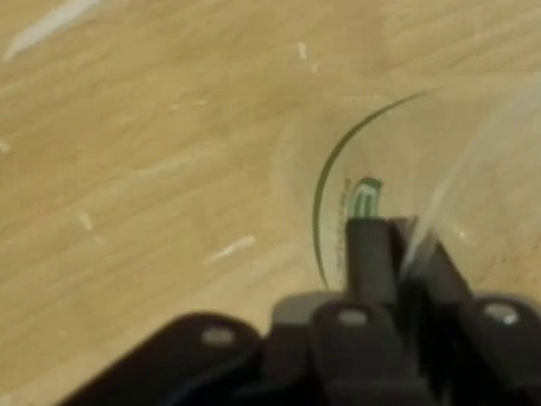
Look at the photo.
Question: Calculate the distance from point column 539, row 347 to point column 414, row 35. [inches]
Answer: About 6.2 in

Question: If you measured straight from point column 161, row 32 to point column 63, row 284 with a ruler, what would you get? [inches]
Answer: About 3.0 in

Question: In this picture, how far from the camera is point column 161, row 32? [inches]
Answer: About 9.4 in

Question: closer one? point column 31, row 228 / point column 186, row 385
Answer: Point column 186, row 385

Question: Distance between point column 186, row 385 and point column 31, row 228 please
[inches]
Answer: About 5.8 in

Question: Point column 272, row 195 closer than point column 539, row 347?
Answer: Nope

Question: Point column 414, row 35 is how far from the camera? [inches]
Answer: About 10.1 in

